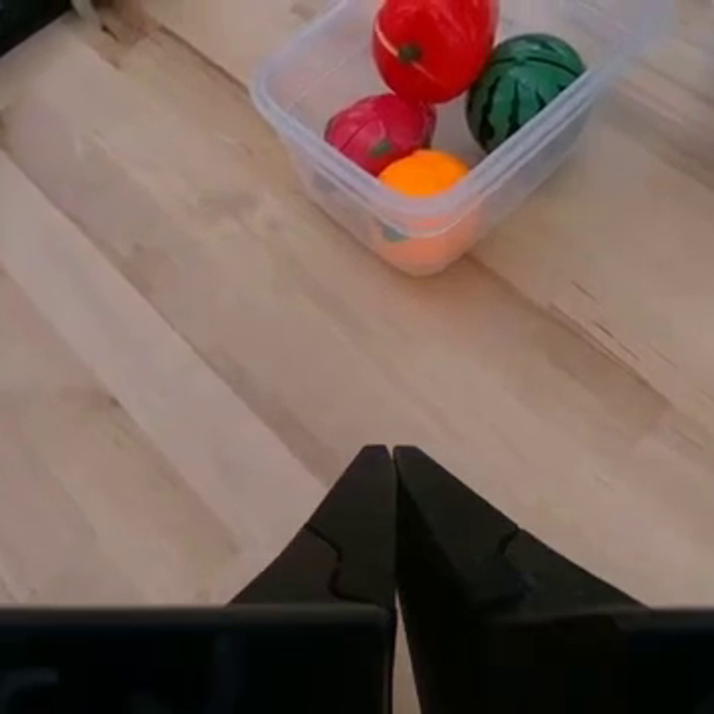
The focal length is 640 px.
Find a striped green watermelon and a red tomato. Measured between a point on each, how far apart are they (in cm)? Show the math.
Striped green watermelon: pixel (534, 66), depth ≈ 30.2 cm
Red tomato: pixel (433, 32), depth ≈ 29.3 cm
Difference across the image ≈ 5.0 cm
Depth difference = 30.2 − 29.3 = 0.9 cm
Distance = √(difference across the image² + depth difference²) = √(5.0² + 0.9²) = 5.1 cm
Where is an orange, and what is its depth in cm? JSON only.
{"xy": [425, 175], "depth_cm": 29.7}
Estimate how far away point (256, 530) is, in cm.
29.5
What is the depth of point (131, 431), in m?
0.323
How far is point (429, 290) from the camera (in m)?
0.333
